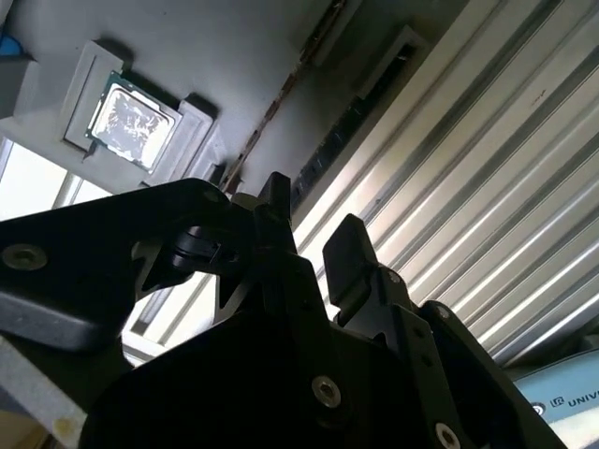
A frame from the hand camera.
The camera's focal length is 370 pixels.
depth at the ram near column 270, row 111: 7.5 inches
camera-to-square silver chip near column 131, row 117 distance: 7.1 inches
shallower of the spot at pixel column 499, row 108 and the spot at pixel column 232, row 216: the spot at pixel column 232, row 216
